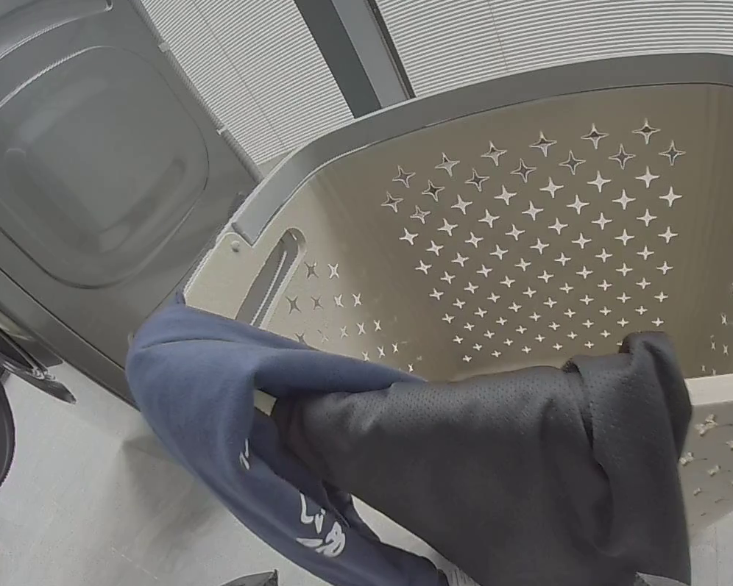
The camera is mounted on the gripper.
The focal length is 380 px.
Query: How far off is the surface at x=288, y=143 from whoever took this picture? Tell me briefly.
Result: The camera depth at the surface at x=288, y=143 is 1.058 m.
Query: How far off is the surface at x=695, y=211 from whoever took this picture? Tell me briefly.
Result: The camera depth at the surface at x=695, y=211 is 0.250 m.
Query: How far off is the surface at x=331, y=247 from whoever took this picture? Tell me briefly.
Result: The camera depth at the surface at x=331, y=247 is 0.357 m.
